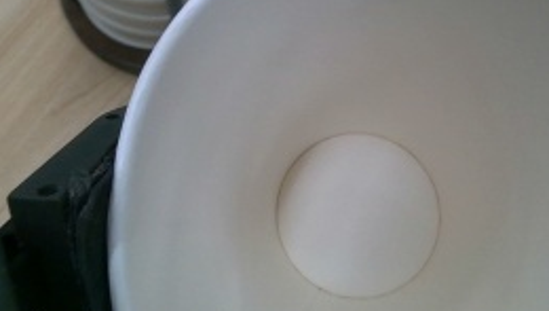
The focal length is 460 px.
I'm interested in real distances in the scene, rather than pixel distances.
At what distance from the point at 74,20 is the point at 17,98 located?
4.7 cm

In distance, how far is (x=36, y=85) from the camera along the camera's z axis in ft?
0.757

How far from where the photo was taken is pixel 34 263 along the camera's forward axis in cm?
6.7

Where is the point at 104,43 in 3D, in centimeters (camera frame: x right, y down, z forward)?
(-8.3, -5.5, 22.8)

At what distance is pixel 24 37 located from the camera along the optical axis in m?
0.238

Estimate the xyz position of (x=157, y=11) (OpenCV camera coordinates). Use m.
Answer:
(-0.050, -0.061, 0.195)

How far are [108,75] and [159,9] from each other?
59mm

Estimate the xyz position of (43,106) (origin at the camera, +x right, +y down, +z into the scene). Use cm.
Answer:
(-11.1, -2.4, 22.8)

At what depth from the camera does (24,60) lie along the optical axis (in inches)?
9.21

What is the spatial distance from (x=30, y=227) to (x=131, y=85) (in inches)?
7.08

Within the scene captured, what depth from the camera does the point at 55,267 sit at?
0.219ft

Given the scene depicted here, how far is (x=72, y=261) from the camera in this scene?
0.066 metres

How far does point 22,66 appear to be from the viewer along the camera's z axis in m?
0.233

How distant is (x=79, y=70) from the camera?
23.5 centimetres

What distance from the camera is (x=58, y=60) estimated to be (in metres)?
0.235
